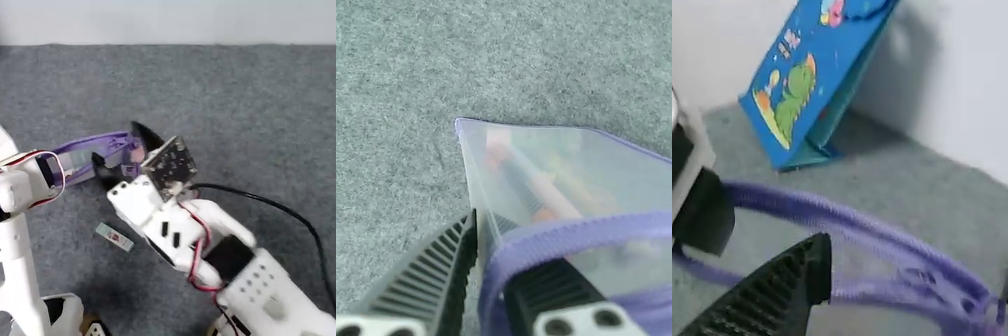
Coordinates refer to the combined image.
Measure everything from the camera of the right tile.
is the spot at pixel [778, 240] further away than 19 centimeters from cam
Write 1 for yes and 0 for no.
1
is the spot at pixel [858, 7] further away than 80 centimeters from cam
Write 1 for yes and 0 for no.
0
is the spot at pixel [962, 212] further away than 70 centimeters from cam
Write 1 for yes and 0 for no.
0
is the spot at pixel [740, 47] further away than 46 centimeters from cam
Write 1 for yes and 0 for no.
1
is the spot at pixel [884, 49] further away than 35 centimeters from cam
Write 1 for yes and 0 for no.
1
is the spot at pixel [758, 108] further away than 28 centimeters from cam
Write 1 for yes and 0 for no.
1
